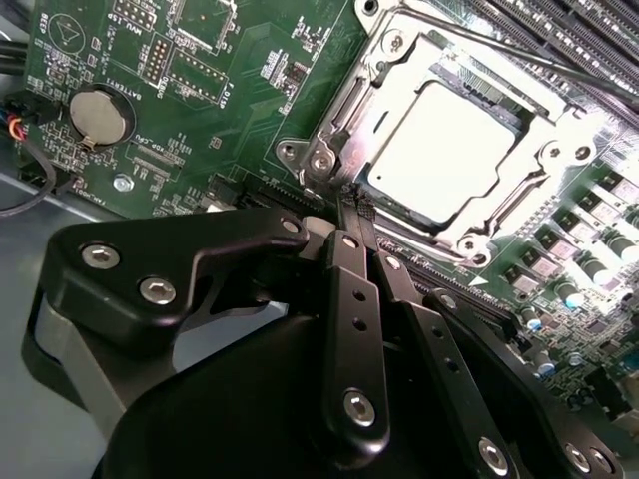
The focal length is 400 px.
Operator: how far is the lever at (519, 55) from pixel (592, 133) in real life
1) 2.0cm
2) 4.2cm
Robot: 2
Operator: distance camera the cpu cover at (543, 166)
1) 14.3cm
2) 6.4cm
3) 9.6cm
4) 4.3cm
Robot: 1
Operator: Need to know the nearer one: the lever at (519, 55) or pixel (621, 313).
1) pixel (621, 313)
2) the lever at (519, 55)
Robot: 2
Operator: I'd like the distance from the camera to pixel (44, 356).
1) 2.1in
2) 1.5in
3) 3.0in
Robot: 3
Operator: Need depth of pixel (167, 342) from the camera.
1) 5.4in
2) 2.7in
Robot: 2
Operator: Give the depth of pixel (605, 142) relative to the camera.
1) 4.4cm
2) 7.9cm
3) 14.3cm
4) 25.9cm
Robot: 3
